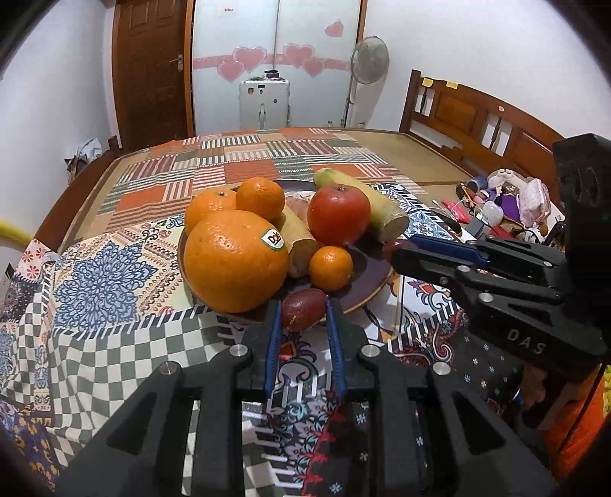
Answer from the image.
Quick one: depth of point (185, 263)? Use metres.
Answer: 0.125 metres
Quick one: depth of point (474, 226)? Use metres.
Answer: 0.528 metres
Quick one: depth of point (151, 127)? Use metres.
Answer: 1.910 metres
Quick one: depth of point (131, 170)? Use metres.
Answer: 0.777 metres
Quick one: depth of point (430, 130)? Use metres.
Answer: 1.292 metres
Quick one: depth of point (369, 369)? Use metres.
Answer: 0.071 metres
